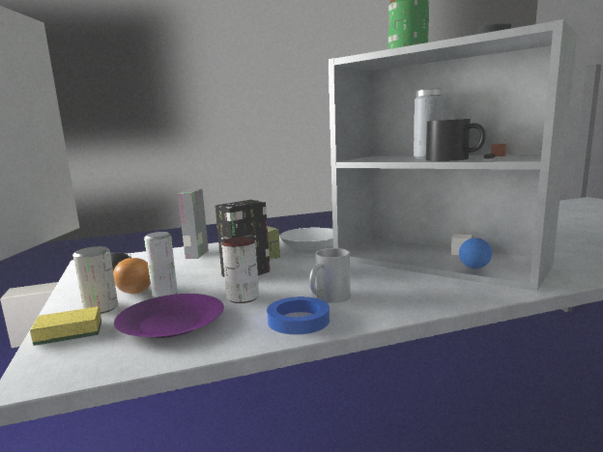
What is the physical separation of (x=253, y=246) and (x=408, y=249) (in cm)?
46.7

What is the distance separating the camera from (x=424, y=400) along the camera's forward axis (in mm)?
1794

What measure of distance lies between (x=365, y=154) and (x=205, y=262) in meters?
0.515

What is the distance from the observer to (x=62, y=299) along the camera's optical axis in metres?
0.921

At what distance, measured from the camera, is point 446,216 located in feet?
3.719

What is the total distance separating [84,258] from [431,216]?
32.50 inches

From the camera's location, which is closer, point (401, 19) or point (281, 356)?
point (281, 356)

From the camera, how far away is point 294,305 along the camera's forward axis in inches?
31.70

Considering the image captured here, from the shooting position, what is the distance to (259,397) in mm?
1849

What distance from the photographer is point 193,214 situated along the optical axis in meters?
1.167

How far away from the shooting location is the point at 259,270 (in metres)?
1.028

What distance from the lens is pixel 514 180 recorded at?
1.026 metres

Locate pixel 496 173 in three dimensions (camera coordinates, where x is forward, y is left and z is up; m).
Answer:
(1.046, -0.451, 0.121)

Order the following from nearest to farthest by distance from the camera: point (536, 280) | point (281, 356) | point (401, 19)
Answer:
point (281, 356) < point (536, 280) < point (401, 19)

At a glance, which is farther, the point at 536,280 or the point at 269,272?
the point at 269,272

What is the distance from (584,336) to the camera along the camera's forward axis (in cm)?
228.5

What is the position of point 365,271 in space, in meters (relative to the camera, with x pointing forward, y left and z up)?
(1.023, -0.149, -0.107)

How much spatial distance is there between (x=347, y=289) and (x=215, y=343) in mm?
283

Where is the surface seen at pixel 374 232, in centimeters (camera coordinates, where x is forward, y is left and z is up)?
(126.5, -20.8, -1.9)

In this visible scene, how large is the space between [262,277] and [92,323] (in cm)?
38.8

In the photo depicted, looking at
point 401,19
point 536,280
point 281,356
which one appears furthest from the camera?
point 401,19

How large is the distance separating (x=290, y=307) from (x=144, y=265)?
0.347m
